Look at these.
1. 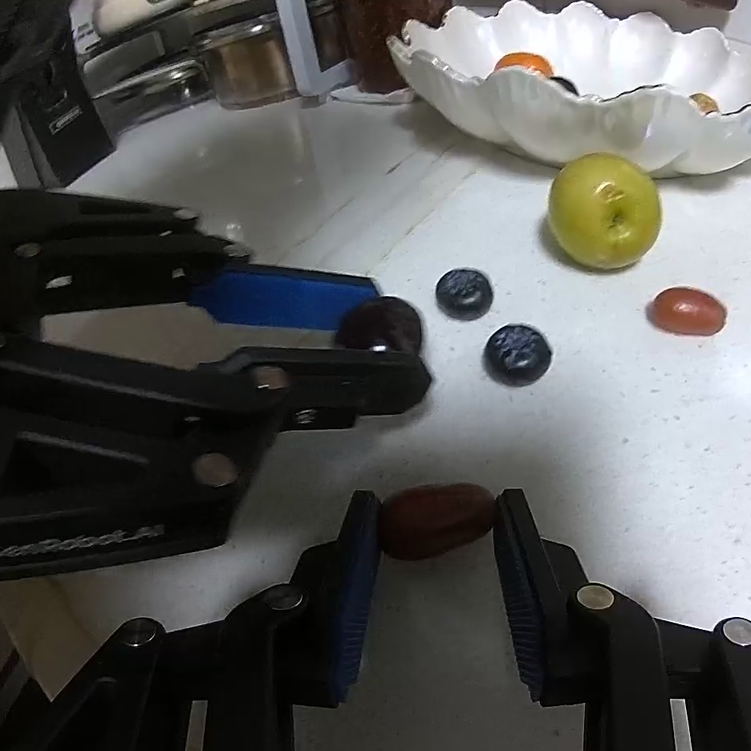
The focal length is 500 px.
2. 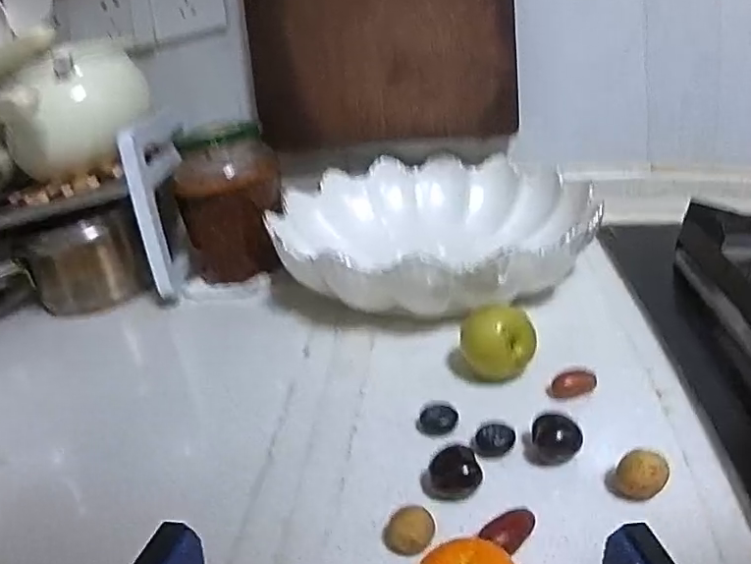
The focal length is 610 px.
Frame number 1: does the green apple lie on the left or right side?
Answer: right
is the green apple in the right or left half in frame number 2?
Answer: right
